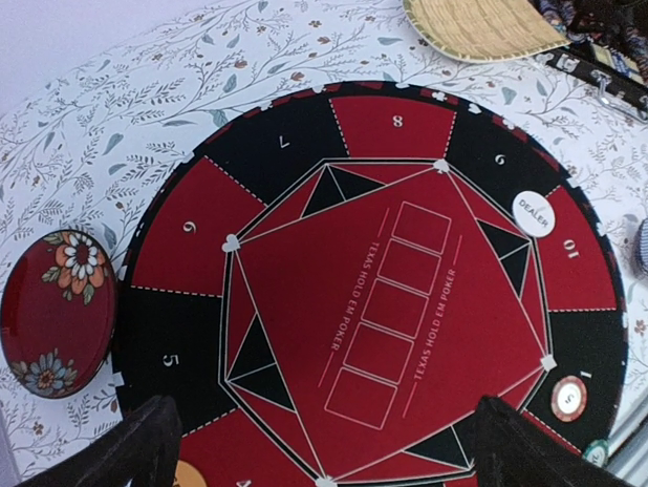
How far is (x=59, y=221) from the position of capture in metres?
0.308

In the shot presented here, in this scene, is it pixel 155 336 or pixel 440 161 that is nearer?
pixel 155 336

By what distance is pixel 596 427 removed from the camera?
0.225m

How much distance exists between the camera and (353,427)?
0.787ft

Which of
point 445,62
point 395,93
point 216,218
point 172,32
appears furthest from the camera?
point 172,32

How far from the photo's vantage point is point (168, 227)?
300 mm

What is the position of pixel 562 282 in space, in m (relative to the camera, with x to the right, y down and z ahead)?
(0.216, 0.036, 0.274)

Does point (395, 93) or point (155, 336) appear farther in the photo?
point (395, 93)

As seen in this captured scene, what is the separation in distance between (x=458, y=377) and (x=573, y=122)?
1.093 ft

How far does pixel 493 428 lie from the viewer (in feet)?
0.261

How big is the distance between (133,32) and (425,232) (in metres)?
0.487

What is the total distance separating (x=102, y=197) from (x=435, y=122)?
0.349 meters

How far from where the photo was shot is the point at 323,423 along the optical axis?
24.2 centimetres

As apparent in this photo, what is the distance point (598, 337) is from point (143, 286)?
0.411 meters

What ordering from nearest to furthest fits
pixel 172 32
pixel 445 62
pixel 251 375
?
pixel 251 375
pixel 445 62
pixel 172 32

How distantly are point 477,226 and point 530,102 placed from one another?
0.645 ft

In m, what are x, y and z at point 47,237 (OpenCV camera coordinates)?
(-0.273, -0.005, 0.282)

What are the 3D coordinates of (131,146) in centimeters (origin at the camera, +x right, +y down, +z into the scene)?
(-20.7, -10.4, 33.8)

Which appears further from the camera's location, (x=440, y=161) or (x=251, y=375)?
(x=440, y=161)

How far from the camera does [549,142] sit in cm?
33.3

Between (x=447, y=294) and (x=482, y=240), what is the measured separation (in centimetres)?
6.0

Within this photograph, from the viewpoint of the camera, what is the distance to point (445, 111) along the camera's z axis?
34.2cm

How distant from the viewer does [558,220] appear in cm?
29.6
